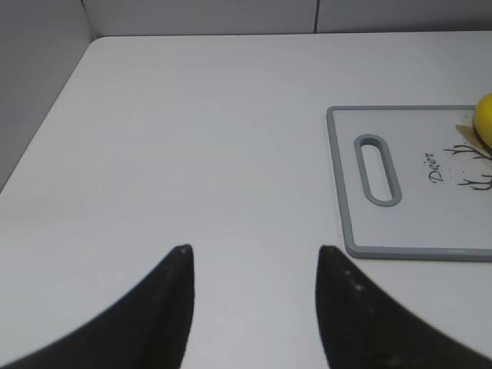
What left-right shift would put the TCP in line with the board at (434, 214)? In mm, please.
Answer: 191 mm to the right.
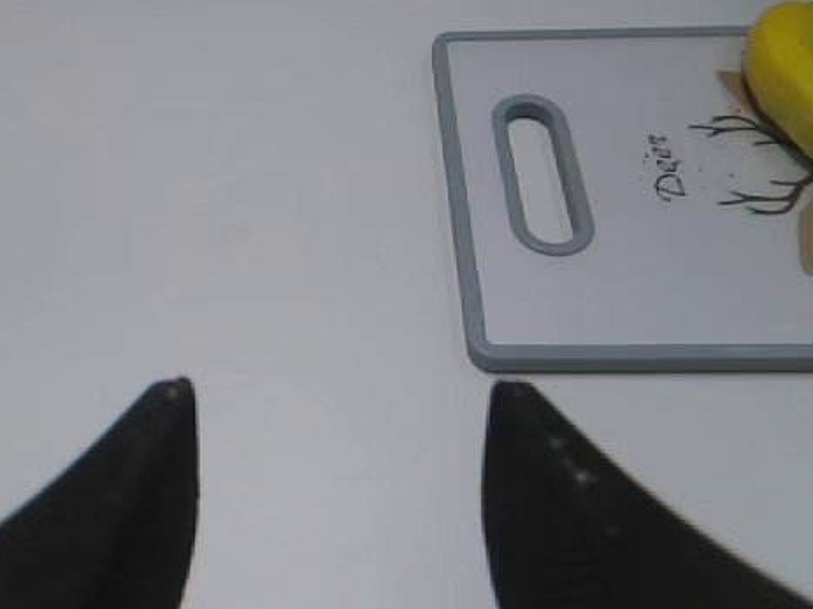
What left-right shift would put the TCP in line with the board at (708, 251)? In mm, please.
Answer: 179 mm to the right.
